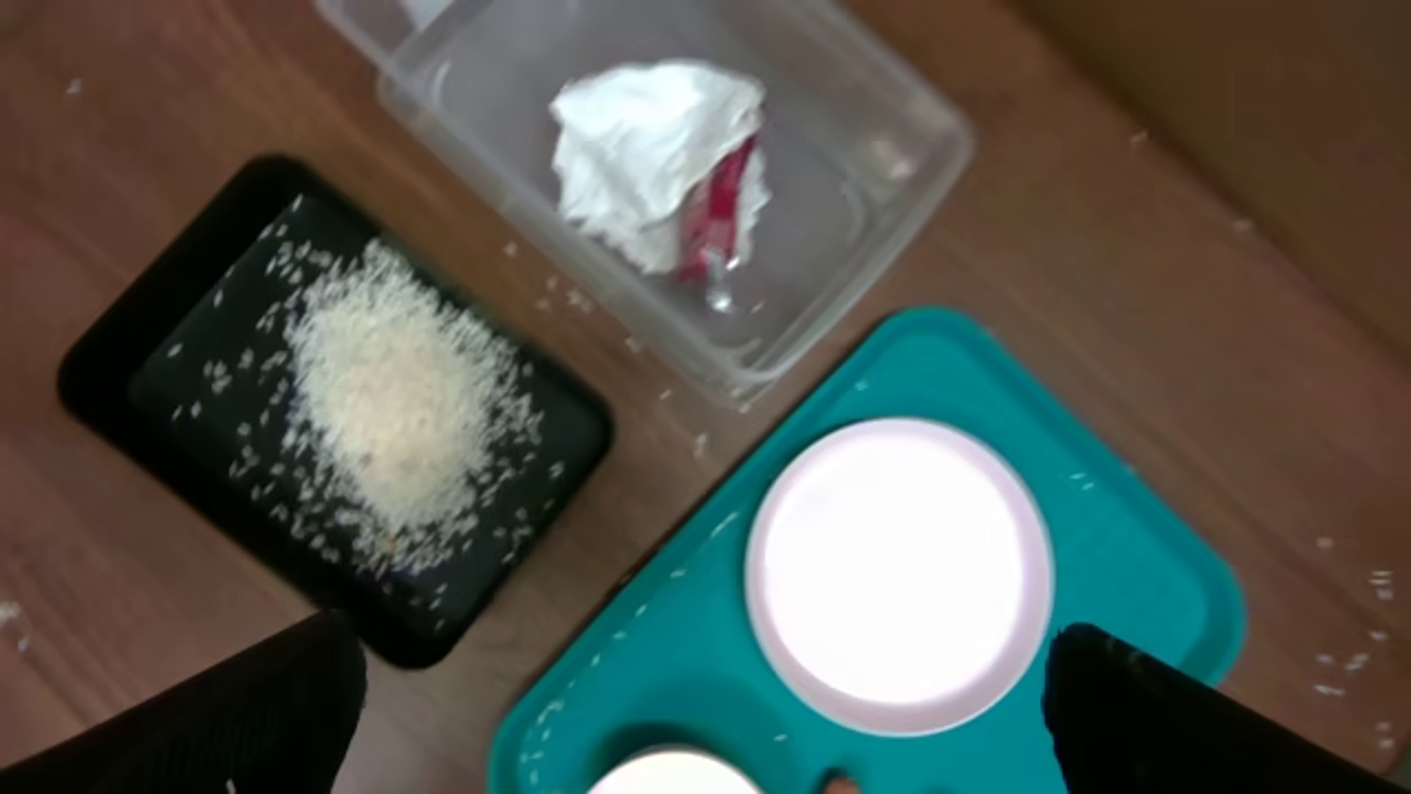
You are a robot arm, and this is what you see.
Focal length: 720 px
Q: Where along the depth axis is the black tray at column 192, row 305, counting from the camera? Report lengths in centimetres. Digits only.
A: 43.3
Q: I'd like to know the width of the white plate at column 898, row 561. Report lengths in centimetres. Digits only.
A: 19.5
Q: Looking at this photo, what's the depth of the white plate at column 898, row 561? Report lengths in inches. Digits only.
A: 17.6
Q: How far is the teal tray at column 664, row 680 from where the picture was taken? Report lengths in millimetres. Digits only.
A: 432
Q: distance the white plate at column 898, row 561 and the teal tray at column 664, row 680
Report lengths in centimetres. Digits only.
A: 16.1
